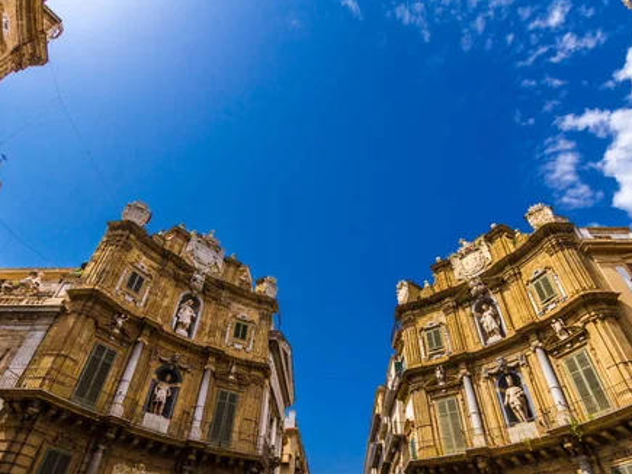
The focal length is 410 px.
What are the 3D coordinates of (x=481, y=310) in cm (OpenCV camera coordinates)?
(918, 410, 2268)

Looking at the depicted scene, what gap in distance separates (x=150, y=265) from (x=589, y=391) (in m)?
21.9

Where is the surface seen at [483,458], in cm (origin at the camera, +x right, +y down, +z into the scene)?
(710, 944, 1715)

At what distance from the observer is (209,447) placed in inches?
719

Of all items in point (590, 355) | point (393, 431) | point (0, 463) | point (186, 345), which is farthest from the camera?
point (393, 431)

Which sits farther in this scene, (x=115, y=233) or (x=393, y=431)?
(x=393, y=431)

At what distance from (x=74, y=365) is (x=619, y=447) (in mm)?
21691

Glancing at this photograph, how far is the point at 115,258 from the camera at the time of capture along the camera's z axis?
21267 mm

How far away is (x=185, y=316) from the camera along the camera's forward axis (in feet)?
74.1

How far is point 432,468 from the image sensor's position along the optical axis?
1831cm

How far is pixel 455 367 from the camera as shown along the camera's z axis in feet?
69.8

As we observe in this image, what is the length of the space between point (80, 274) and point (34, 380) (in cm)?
691

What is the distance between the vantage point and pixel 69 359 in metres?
17.2

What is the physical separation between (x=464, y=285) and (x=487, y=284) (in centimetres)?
124

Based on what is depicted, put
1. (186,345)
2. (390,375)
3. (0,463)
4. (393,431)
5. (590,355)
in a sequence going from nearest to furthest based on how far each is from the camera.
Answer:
1. (0,463)
2. (590,355)
3. (186,345)
4. (393,431)
5. (390,375)

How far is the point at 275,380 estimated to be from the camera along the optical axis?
28.8 meters

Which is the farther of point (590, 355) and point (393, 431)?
point (393, 431)

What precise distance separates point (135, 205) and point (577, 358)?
78.0 feet

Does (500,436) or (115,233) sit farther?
(115,233)

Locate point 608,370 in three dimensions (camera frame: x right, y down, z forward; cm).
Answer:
(1166, 533, 1621)

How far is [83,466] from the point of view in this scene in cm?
1583

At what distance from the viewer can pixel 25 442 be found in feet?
48.2

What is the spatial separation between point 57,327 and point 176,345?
5446 millimetres
